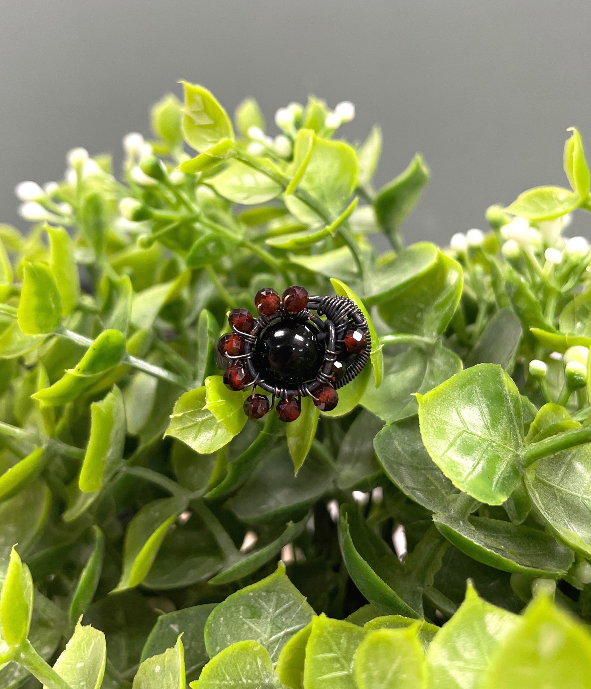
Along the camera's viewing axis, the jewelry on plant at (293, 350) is 0.151 metres out.
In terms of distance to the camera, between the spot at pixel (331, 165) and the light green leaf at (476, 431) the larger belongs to the spot at pixel (331, 165).
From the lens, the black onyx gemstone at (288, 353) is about 0.151 metres away.
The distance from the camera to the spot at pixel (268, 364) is 0.153 metres.
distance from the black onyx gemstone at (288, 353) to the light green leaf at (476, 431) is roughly 0.034 metres
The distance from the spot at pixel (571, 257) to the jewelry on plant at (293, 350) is 0.050 metres.
